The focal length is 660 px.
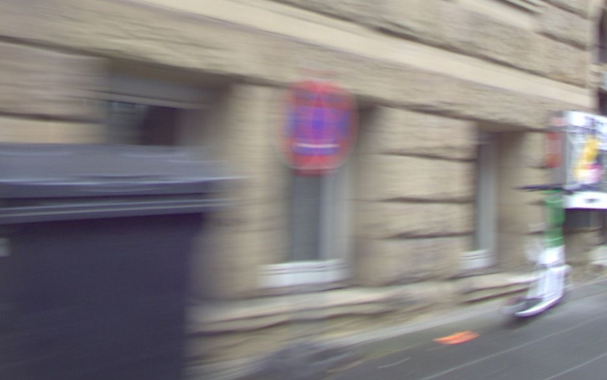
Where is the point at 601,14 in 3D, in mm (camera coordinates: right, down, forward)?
(4171, -2369, 9325)

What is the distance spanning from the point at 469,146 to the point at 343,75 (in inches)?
121

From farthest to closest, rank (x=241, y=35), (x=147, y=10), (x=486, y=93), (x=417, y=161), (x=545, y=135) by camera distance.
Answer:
1. (x=545, y=135)
2. (x=486, y=93)
3. (x=417, y=161)
4. (x=241, y=35)
5. (x=147, y=10)

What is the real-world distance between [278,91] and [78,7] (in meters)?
1.42

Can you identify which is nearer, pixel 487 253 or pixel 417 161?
pixel 417 161

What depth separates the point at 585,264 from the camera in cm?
801

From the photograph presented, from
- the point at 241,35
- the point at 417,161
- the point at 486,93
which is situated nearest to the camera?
the point at 241,35

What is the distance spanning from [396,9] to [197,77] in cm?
194

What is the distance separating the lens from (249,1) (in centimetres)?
462

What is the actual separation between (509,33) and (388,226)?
105 inches

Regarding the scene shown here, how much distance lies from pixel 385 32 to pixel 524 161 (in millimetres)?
2604

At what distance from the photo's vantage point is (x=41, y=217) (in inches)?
98.8

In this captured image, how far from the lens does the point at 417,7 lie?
583 cm

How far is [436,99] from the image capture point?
5954mm

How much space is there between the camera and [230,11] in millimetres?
4504

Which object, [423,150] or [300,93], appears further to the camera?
[423,150]

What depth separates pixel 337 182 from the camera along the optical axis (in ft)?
19.5

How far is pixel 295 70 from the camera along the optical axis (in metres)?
4.67

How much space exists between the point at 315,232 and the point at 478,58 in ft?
7.56

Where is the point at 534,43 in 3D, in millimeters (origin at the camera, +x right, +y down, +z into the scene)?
(2505, -1530, 7208)

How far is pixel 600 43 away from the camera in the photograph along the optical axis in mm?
9419

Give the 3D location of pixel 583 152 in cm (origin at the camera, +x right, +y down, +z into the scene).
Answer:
(301, -40, 722)

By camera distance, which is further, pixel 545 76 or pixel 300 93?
pixel 545 76
